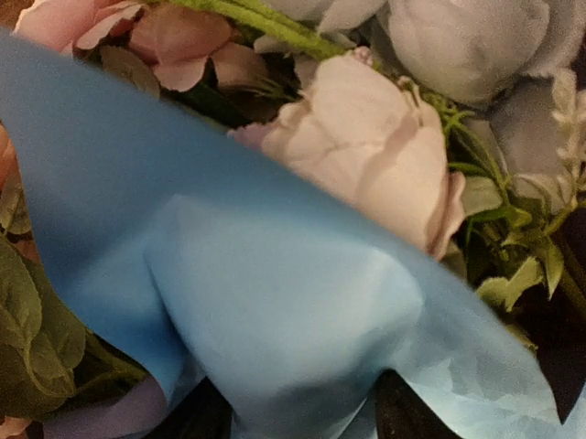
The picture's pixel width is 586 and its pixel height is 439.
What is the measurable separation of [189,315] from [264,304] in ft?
0.067

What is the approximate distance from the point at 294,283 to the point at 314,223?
0.048 feet

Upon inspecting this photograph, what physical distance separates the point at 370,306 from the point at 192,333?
4.6 centimetres

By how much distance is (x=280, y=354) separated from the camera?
7.1cm

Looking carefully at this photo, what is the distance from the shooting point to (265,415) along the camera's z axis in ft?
0.246

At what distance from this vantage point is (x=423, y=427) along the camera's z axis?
0.193ft

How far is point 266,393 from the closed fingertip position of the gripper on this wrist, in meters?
0.025

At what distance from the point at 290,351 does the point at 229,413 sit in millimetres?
33

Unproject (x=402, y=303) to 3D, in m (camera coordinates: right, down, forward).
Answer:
(0.026, 0.019, 0.074)

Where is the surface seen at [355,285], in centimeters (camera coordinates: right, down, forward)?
(1.3, 1.3, 7.1)

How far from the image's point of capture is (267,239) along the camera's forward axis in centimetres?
7.1

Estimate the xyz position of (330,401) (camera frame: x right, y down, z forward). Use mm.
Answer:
(9, 49, 78)

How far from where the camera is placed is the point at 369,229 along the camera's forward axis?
7.2 centimetres

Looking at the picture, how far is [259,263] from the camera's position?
7.2cm

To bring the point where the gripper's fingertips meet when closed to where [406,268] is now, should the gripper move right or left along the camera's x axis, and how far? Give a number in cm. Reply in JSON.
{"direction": "right", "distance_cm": 2.5}

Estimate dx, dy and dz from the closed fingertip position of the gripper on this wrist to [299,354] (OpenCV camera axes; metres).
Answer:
(-0.001, -0.022, -0.022)

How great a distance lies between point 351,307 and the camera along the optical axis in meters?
0.071

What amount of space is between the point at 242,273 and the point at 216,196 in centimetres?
2.0

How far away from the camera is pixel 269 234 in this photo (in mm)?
71

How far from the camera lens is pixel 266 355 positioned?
7.1 cm
